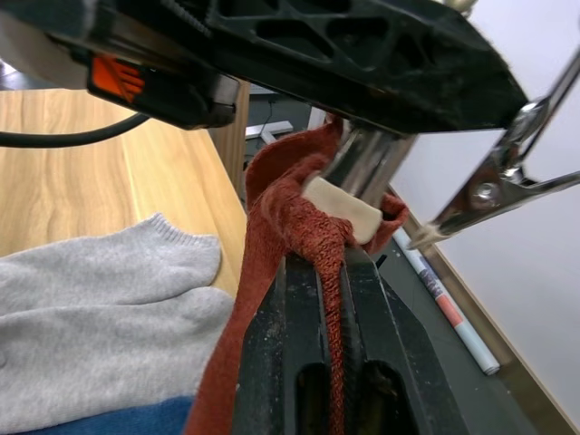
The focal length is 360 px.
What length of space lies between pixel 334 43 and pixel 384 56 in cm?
1.1

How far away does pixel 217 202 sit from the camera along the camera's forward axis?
368 mm

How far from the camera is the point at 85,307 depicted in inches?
9.82

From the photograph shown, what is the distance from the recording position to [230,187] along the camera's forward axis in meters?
0.390

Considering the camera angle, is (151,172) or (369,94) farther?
(151,172)

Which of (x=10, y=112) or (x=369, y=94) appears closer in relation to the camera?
(x=369, y=94)

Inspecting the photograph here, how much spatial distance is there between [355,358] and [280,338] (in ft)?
0.043

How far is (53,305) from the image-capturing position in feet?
0.826

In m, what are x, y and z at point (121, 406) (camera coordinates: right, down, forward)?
(-0.104, 0.118, 0.215)

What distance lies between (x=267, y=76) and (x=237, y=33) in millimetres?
12

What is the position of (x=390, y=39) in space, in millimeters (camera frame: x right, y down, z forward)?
(21, -36, 73)

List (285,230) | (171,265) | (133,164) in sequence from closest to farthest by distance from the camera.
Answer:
(285,230)
(171,265)
(133,164)

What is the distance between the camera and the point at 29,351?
0.740 ft

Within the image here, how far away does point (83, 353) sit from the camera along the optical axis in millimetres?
232

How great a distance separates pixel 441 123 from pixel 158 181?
34.9 cm

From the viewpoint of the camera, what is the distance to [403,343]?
6.1cm

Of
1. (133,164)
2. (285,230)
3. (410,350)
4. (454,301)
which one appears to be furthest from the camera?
(454,301)

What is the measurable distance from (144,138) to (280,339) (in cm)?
43.4

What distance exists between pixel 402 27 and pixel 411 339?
61 millimetres

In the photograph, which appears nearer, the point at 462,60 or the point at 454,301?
the point at 462,60

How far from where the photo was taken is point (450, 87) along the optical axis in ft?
0.255

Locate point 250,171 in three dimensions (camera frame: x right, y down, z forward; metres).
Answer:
(-0.018, -0.019, 0.156)

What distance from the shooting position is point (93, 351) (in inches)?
9.20
